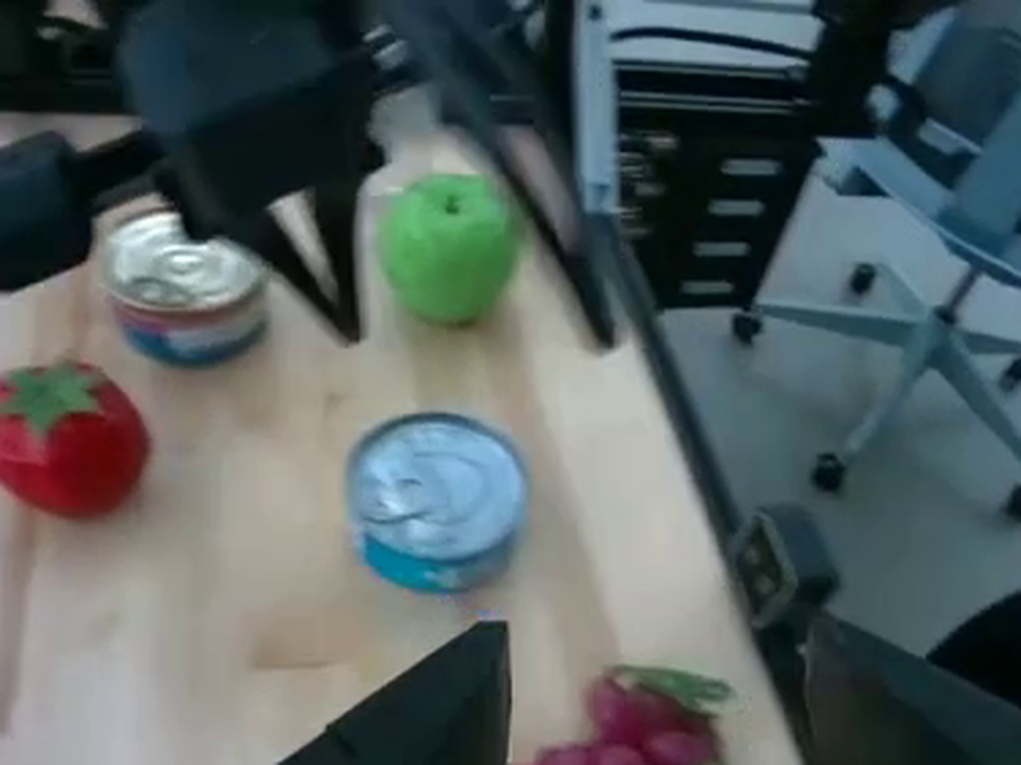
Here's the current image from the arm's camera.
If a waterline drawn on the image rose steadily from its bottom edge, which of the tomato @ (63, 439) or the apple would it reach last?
the apple

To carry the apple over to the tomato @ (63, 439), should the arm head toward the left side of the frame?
yes

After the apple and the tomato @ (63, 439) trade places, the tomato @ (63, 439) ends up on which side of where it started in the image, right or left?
right

